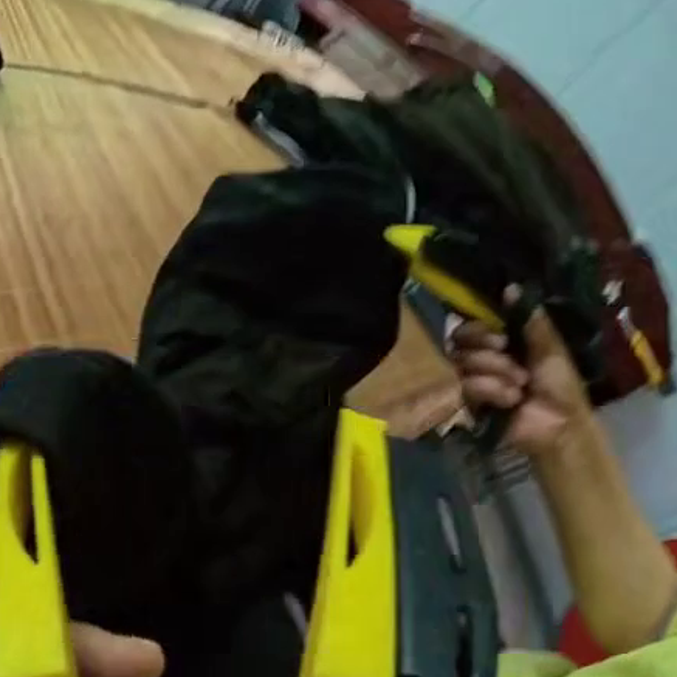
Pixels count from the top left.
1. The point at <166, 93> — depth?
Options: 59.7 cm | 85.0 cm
85.0 cm
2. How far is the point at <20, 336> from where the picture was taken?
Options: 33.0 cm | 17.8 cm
33.0 cm
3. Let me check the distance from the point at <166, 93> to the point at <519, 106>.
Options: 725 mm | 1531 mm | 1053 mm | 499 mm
1531 mm
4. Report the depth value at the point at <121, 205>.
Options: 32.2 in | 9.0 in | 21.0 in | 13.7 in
21.0 in
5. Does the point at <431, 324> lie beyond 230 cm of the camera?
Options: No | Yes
No
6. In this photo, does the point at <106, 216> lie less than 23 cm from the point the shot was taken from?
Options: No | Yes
No
